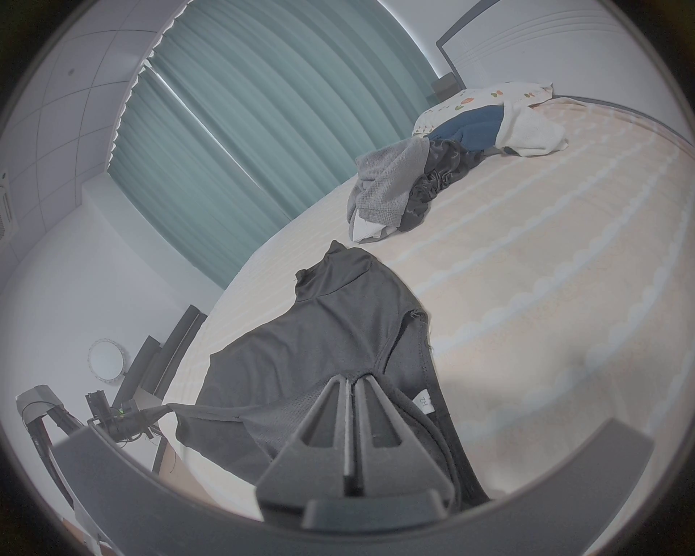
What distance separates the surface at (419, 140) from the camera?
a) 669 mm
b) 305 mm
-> b
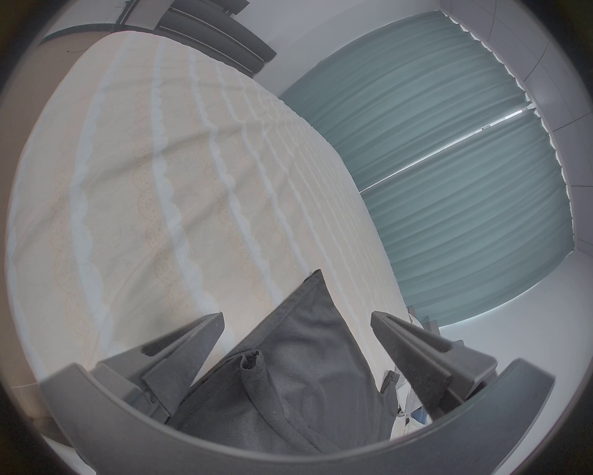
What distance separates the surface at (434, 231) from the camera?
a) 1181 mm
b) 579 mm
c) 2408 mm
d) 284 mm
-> a
